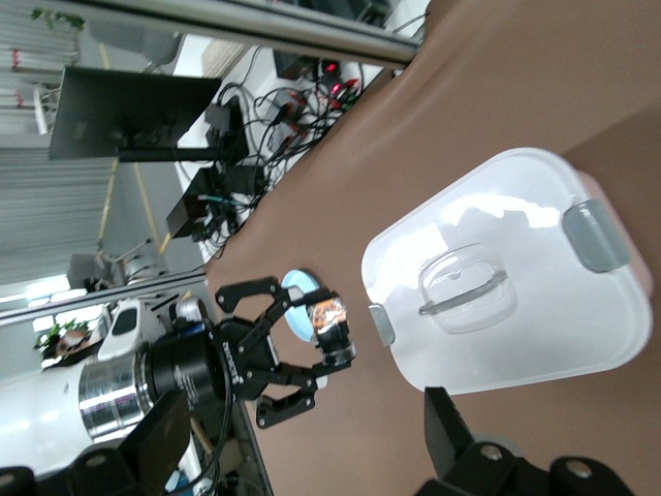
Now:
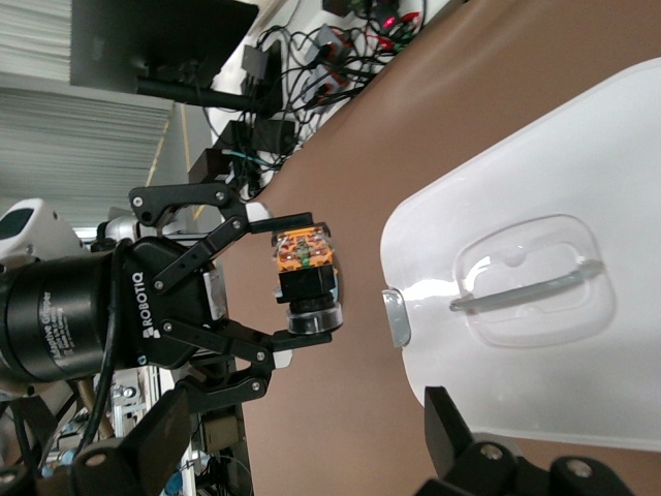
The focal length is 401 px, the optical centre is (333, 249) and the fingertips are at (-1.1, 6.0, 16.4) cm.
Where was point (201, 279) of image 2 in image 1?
[266, 340]
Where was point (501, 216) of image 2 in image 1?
[441, 246]
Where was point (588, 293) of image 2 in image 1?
[501, 291]
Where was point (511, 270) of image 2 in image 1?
[454, 281]
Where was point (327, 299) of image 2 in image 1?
[346, 341]
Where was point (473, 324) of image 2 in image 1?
[436, 321]
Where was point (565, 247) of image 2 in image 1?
[483, 263]
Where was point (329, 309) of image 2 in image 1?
[348, 347]
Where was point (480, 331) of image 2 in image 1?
[442, 324]
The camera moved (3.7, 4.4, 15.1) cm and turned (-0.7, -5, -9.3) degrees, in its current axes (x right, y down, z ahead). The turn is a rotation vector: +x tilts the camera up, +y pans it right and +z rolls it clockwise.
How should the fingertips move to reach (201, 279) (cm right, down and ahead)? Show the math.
Match in image 1: (266, 340)
Lens distortion: small
Corrected for the turn = (266, 340) rotated by (0.7, 5, 9.3) degrees = (288, 325)
Shift in x = 288 − 201 = 87 px
Pixels from centre = 288 − 333 = -45 px
Depth = (focal length × move right − pixels from centre × move ahead) ÷ shift = (401 × 3.7 − (-45) × 15.1) ÷ 87 = (1483.7 − (-679.5)) ÷ 87 = 2163.2 ÷ 87 = 24.9 cm
Right of the camera = (x − centre x) × depth ÷ focal length = (201 − 333) × 24.9 ÷ 401 = -8.2 cm
Down from the camera = (y − centre y) × depth ÷ focal length = (279 − 249) × 24.9 ÷ 401 = 1.9 cm
From the fingertips = (right, down, depth) − fingertips = (-8.2, 1.9, 24.9) − (-1.1, 6.0, 16.4) = (-7.1, -4.1, 8.5) cm
Is that point where the fingertips would close? no
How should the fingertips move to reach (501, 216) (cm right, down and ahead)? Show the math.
Match in image 1: (441, 246)
Lens distortion: small
Corrected for the turn = (441, 246) rotated by (0.7, 5, 9.3) degrees = (479, 262)
Shift in y = 262 − 216 = 46 px
Pixels from centre = 262 − 249 = 13 px
Depth = (focal length × move down − pixels from centre × move ahead) ÷ shift = (401 × 4.4 − 13 × 15.1) ÷ 46 = (1764.4 − 196.3) ÷ 46 = 1568.1 ÷ 46 = 34.1 cm
Right of the camera = (x − centre x) × depth ÷ focal length = (501 − 333) × 34.1 ÷ 401 = 14.3 cm
Down from the camera = (y − centre y) × depth ÷ focal length = (216 − 249) × 34.1 ÷ 401 = -2.8 cm
From the fingertips = (right, down, depth) − fingertips = (14.3, -2.8, 34.1) − (-1.1, 6.0, 16.4) = (15.4, -8.8, 17.7) cm
Is that point where the fingertips would close? no
